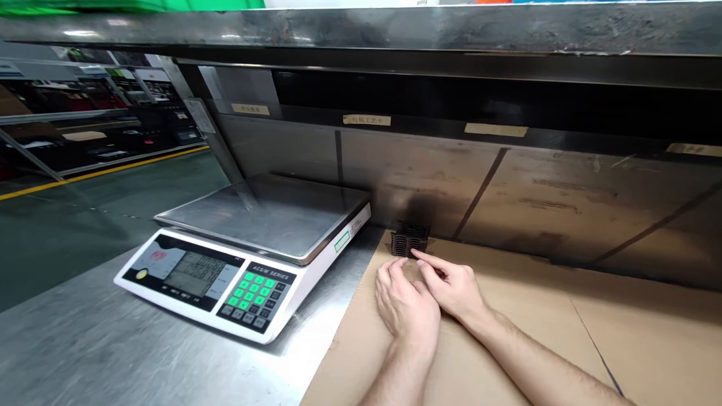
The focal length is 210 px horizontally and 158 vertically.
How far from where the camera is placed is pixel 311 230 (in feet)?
0.987

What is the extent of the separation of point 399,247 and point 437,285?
0.390 ft

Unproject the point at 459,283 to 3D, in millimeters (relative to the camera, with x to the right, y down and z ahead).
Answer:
(137, 149, 270)

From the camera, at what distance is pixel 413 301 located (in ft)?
0.846

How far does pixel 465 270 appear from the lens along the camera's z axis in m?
0.280

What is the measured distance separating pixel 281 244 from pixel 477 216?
34.6cm

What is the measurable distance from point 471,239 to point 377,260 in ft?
0.702

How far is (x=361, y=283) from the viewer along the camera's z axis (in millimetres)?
350

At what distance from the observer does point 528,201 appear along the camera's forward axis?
325 millimetres

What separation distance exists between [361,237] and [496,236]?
0.921ft

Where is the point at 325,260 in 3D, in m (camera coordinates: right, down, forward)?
(-0.051, 0.114, 0.313)

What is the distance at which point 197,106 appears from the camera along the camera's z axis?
43.5 cm

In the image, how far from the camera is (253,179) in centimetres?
53.2

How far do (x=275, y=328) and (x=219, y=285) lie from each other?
0.352 ft

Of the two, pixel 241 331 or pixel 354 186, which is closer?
pixel 241 331

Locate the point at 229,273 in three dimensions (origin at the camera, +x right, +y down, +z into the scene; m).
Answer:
(-0.173, 0.125, 0.293)

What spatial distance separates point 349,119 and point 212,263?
33.8cm

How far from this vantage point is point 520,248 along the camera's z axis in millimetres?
394

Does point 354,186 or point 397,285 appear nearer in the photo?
point 397,285

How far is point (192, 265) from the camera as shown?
314 mm

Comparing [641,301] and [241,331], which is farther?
[641,301]
